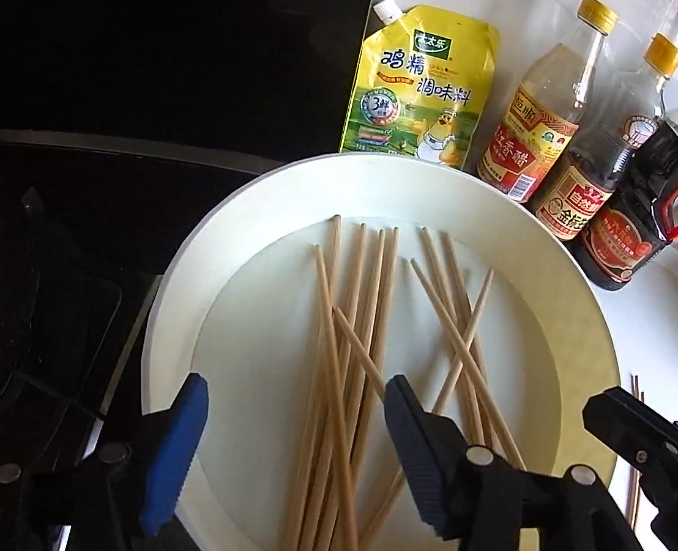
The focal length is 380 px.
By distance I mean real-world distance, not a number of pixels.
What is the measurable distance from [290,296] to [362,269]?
0.183 feet

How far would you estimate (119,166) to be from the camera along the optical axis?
31.2 cm

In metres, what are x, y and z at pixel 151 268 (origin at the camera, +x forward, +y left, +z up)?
(0.259, 0.142, 0.006)

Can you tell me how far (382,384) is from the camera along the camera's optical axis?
215 millimetres

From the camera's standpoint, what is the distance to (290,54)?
246mm

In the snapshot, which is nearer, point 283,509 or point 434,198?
point 283,509

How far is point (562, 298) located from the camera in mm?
252

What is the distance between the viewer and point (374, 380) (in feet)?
0.709

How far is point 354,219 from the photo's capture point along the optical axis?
28.8 cm

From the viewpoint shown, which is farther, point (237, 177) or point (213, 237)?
point (237, 177)

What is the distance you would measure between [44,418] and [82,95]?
12.24 inches

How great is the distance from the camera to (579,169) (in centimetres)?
28.9

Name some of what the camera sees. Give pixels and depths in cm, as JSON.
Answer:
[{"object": "chopstick", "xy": [339, 464], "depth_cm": 18.5}, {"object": "yellow seasoning pouch", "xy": [420, 91], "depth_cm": 31.5}, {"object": "round cream bowl", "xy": [175, 317], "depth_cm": 17.8}]

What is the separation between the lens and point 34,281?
0.165 meters

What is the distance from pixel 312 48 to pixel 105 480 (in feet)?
0.923

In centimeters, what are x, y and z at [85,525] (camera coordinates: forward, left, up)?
(4.4, 4.4, -4.5)

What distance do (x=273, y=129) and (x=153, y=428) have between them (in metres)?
0.280

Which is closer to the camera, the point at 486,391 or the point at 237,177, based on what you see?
the point at 486,391
